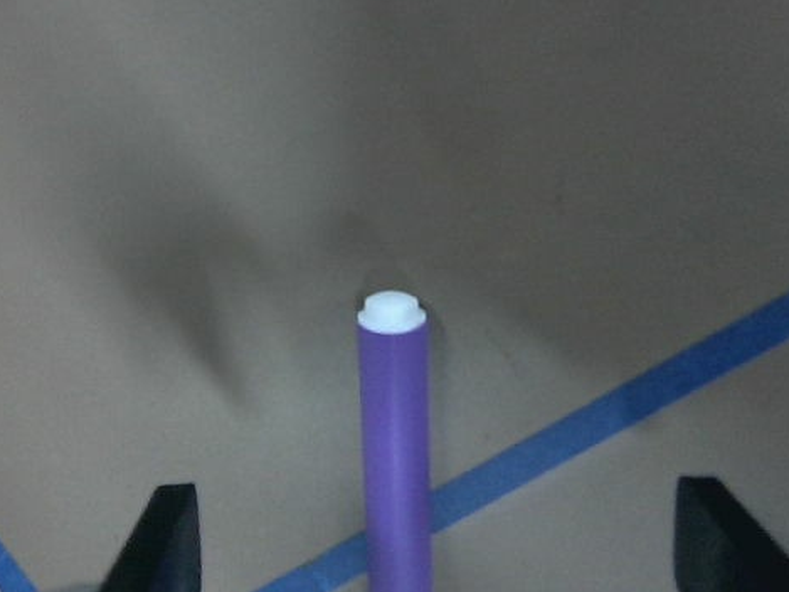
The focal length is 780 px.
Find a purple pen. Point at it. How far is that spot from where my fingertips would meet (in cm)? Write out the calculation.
Where the fingertips would meet: pixel (431, 498), depth ≈ 16.0 cm
Purple pen: pixel (394, 365), depth ≈ 17.2 cm
Ahead = object depth - fingertip depth = 17.2 - 16.0 = 1.2 cm
Right of the fingertips ≈ -0.7 cm
Down from the fingertips ≈ -2.5 cm
Total distance = √(ahead² + right² + down²) = √(1.2² + (-0.7)² + (-2.5)²) = 2.9 cm
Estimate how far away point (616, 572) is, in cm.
19.0
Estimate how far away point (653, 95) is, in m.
0.169
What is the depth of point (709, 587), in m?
0.131
